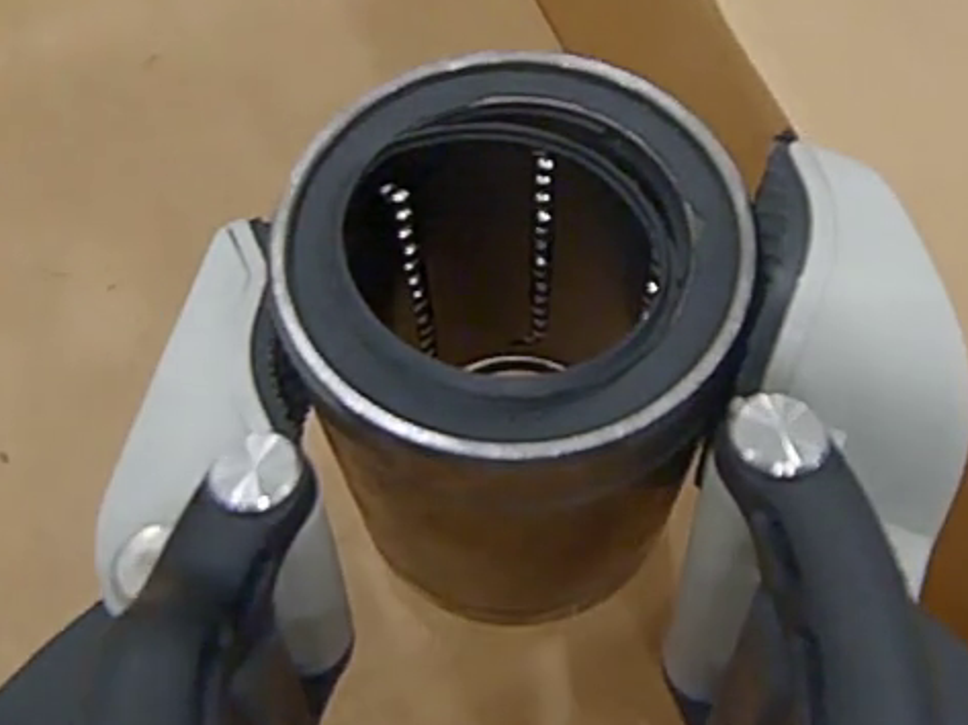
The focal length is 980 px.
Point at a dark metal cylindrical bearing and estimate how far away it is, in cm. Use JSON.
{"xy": [479, 304], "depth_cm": 14.1}
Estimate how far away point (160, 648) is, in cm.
7.4
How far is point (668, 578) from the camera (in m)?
0.20
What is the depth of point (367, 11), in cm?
24.5
